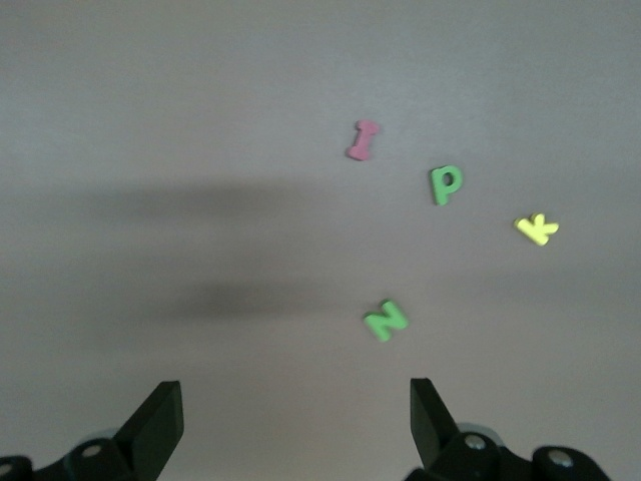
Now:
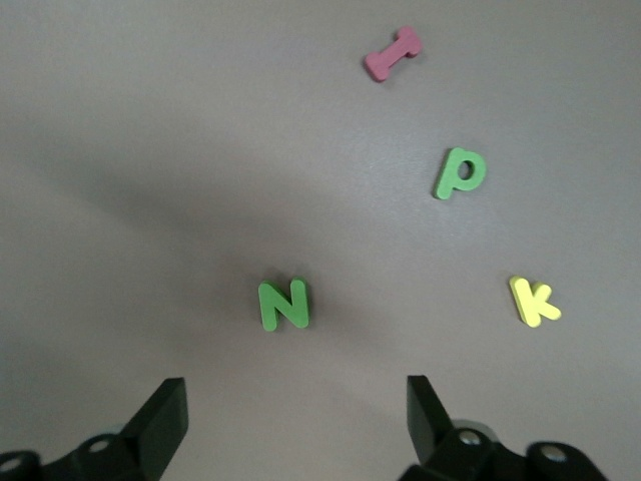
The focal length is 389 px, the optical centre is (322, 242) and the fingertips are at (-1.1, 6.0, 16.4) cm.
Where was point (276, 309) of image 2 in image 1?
[385, 326]
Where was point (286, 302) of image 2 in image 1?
[386, 317]
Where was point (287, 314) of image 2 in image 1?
[392, 324]
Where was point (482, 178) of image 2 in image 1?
[461, 178]
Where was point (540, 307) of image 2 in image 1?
[542, 229]
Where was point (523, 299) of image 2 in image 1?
[529, 231]
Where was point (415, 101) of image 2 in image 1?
[392, 157]
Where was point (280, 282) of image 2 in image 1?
[374, 308]
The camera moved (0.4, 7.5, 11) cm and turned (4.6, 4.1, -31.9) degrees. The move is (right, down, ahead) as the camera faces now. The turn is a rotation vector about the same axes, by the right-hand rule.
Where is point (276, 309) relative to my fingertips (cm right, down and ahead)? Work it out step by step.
Match in image 1: (385, 326)
Lens distortion: small
With the camera's turn undone = (385, 326) rotated by (-4.6, -4.1, 31.9) degrees = (296, 371)
Shift in y = 371 - 309 = 62 px
Pixels from centre = 371 - 242 = 129 px
Depth = (focal length * move down - pixels from centre * move ahead) / shift = (389 * 7.5 - 129 * 11) / 62 = (2917.5 - 1419) / 62 = 1498.5 / 62 = 24.2 cm
Right of the camera = (x - centre x) * depth / focal length = (276 - 322) * 24.2 / 389 = -2.9 cm
Down from the camera = (y - centre y) * depth / focal length = (309 - 242) * 24.2 / 389 = 4.2 cm
From the fingertips = (right, down, depth) - fingertips = (-2.9, 4.2, 24.2) - (-1.1, 6.0, 16.4) = (-1.8, -1.8, 7.8) cm
Between the fingers? no
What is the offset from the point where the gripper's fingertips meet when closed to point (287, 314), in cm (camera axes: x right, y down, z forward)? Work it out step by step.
Match in image 1: (392, 324)
Lens distortion: small
With the camera's turn undone = (392, 324) rotated by (-4.6, -4.1, 31.9) degrees = (303, 373)
Shift in y = 373 - 314 = 59 px
Pixels from centre = 373 - 242 = 131 px
Depth = (focal length * move down - pixels from centre * move ahead) / shift = (389 * 7.5 - 131 * 11) / 59 = (2917.5 - 1441) / 59 = 1476.5 / 59 = 25.0 cm
Right of the camera = (x - centre x) * depth / focal length = (287 - 322) * 25.0 / 389 = -2.2 cm
Down from the camera = (y - centre y) * depth / focal length = (314 - 242) * 25.0 / 389 = 4.6 cm
From the fingertips = (right, down, depth) - fingertips = (-2.2, 4.6, 25.0) - (-1.1, 6.0, 16.4) = (-1.1, -1.4, 8.6) cm
Between the fingers? no
